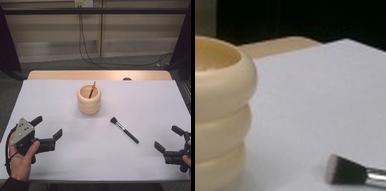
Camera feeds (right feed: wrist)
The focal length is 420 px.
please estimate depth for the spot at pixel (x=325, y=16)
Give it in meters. about 1.474 m
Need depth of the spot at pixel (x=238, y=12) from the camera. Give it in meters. about 1.547 m
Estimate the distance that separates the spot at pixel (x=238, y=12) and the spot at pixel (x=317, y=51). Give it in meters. about 0.930 m
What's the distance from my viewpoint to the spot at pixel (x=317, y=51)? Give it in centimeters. about 67.5 cm
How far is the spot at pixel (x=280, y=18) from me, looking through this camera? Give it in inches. about 64.1 in
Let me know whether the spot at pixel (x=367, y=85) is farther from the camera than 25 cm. yes
